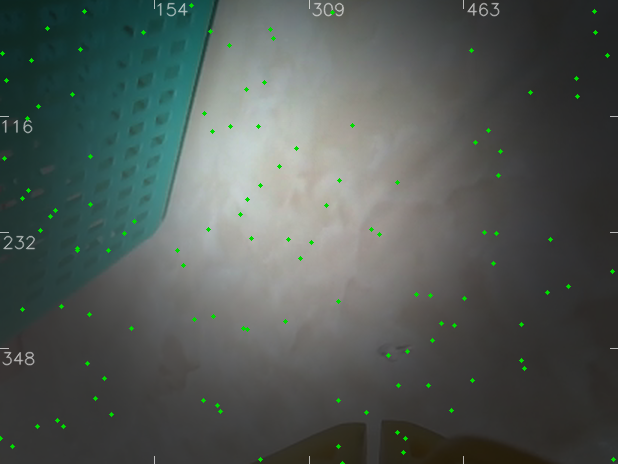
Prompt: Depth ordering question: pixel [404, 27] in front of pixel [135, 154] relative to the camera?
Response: yes

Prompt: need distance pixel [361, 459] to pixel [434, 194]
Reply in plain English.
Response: My estimate is 116 millimeters.

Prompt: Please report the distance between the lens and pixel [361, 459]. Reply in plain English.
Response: It's roughly 78 millimeters from the lens.

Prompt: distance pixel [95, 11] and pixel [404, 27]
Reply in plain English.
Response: It's about 88 millimeters.

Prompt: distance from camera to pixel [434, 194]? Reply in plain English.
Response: Maybe 181 millimeters.

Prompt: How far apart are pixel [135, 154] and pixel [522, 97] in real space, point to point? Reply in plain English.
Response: roughly 148 millimeters

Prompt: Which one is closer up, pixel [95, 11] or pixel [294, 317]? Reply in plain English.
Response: That would be pixel [95, 11].

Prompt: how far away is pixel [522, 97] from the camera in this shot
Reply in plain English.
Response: The depth is 153 millimeters.

